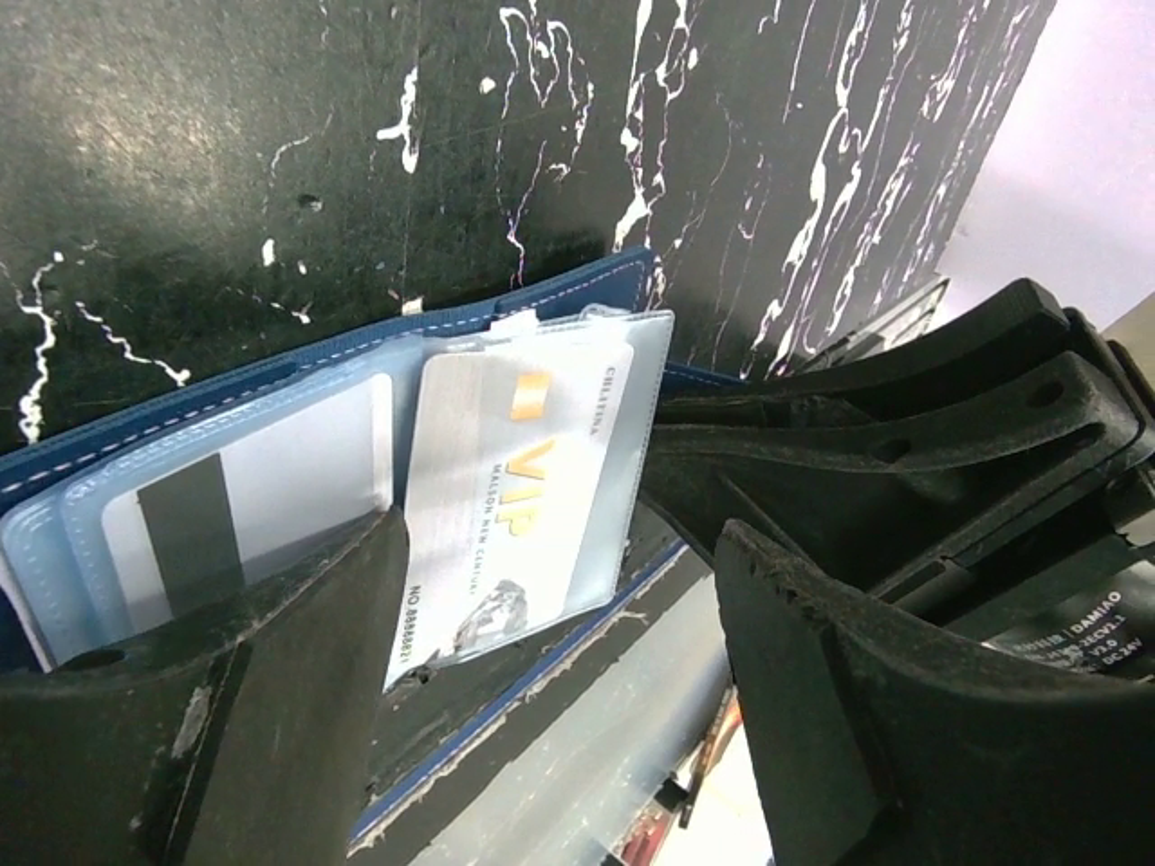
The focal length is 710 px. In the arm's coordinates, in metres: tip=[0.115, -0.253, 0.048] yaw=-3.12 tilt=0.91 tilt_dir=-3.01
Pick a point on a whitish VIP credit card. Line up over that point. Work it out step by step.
Whitish VIP credit card: at (524, 484)
Where the gripper would land: (482, 481)
Error right in the image ~ 0.010 m
Error up in the image ~ -0.007 m
Image right, in the arm's axes = (cos(yaw), sin(yaw)) = (cos(-3.12), sin(-3.12)) = (-1.000, -0.022)
Image up, in the arm's axes = (-sin(yaw), cos(yaw)) = (0.022, -1.000)
Move = error right * image right + error up * image up = 0.010 * (-1.000, -0.022) + (-0.007) * (0.022, -1.000) = (-0.010, 0.007) m
Goal = tip + move = (0.115, -0.253) + (-0.010, 0.007) = (0.105, -0.246) m
Length of the move = sqrt((-0.010)**2 + 0.007**2) = 0.012 m
Lined up already (within 0.02 m)? 0.012 < 0.02, so yes
